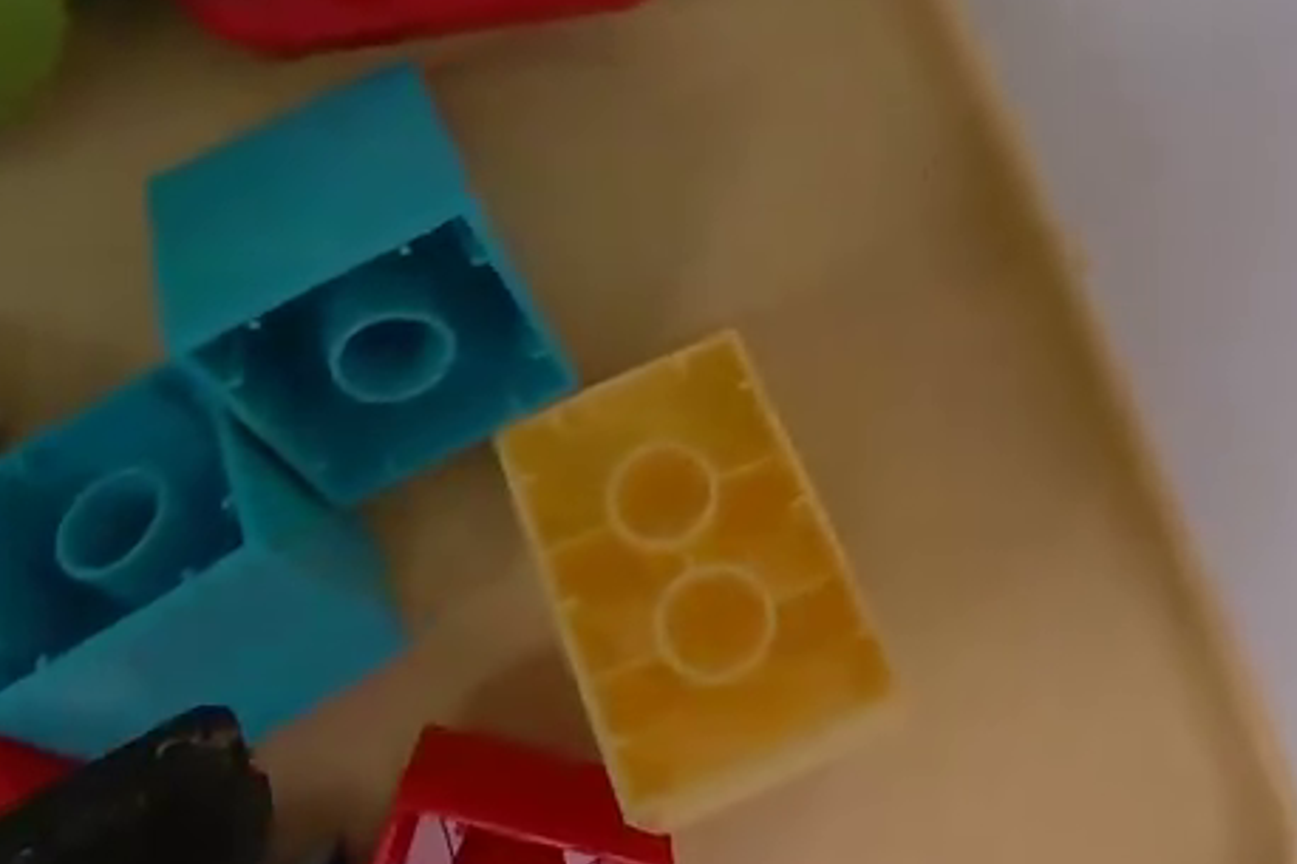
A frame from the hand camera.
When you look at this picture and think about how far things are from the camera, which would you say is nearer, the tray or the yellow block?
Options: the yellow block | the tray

the yellow block

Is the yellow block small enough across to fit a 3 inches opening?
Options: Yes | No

Yes

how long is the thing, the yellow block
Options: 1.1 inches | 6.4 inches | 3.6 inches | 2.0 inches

2.0 inches

